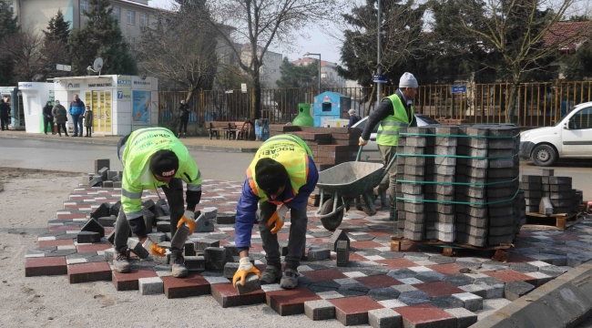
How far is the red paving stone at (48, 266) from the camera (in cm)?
531.6
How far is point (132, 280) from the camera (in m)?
4.980
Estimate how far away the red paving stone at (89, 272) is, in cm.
515.6
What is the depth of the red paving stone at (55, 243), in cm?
630.9
